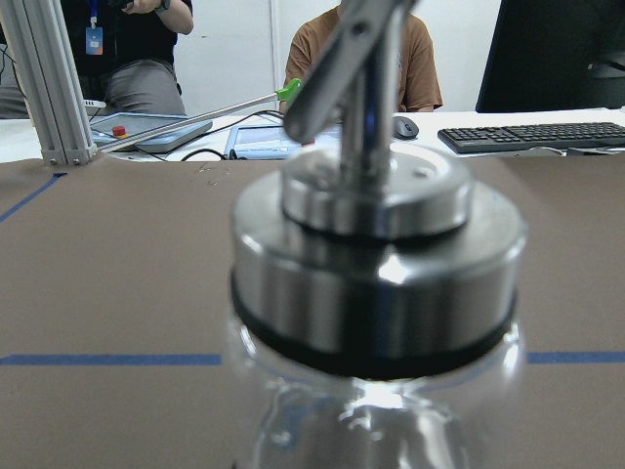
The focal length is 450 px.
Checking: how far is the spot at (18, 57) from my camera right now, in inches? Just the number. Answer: 22.2
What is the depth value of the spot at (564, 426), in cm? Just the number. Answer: 25.3
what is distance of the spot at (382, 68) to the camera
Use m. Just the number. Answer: 0.250
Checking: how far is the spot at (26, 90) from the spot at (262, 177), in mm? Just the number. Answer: 325
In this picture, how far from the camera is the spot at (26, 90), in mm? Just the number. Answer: 583
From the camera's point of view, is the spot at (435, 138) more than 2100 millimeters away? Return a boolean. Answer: False
